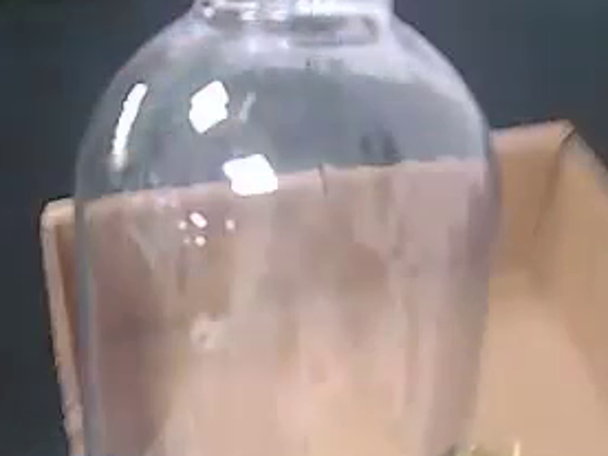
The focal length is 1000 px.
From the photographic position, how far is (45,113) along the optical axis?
1.308 feet

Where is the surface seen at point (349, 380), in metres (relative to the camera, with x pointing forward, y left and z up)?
(0.094, -0.004, -0.014)

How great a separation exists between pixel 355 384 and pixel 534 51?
0.369 metres

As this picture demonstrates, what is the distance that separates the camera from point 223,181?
0.089m

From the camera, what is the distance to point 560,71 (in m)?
0.431

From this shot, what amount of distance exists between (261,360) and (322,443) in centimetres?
1.0

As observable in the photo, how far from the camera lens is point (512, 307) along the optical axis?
12.72 inches

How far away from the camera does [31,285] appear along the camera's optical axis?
0.330 meters

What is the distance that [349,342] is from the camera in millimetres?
93

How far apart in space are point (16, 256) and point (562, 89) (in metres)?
0.230

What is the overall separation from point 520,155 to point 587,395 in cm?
7.6

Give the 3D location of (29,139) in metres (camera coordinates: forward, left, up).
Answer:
(0.385, 0.107, 0.034)

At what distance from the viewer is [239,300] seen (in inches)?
3.59

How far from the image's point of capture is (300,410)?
94mm

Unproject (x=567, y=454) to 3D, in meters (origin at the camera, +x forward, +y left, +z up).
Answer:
(0.293, -0.076, -0.066)

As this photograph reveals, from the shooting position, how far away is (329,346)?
0.304 feet
